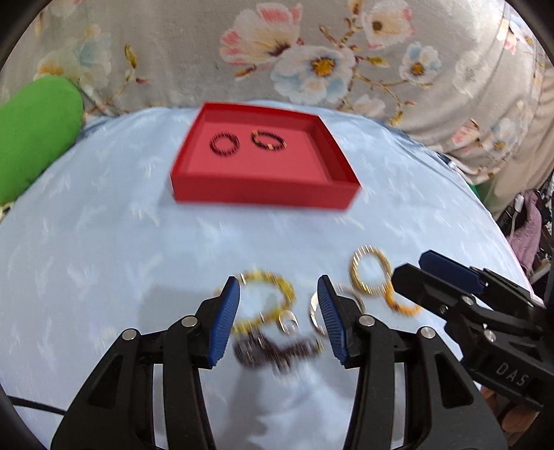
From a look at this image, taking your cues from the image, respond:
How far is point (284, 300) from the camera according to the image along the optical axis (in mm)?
198

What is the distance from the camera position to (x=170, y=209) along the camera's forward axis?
0.788ft

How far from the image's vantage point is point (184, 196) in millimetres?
244

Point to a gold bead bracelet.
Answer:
(266,299)

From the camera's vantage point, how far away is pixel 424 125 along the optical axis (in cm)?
55.8

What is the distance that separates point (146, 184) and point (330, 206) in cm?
26.1

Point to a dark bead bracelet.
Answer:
(277, 350)

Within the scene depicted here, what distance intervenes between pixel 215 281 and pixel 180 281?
3.5 centimetres

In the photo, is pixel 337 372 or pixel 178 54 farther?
pixel 178 54

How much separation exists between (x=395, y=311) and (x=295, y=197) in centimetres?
18.8

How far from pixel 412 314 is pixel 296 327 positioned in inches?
5.91

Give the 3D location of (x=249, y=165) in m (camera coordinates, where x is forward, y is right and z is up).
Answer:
(0.329, -0.044, 0.094)

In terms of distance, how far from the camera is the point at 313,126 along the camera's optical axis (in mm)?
429

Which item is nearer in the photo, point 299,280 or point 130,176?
point 299,280

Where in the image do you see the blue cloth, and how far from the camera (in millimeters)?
(103, 249), 181 millimeters

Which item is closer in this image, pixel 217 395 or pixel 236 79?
pixel 217 395

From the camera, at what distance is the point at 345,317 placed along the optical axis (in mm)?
81

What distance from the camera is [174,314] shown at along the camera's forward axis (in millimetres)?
165

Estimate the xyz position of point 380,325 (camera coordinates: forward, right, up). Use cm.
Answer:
(7.1, 4.1, -4.0)

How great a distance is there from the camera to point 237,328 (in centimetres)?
17.1
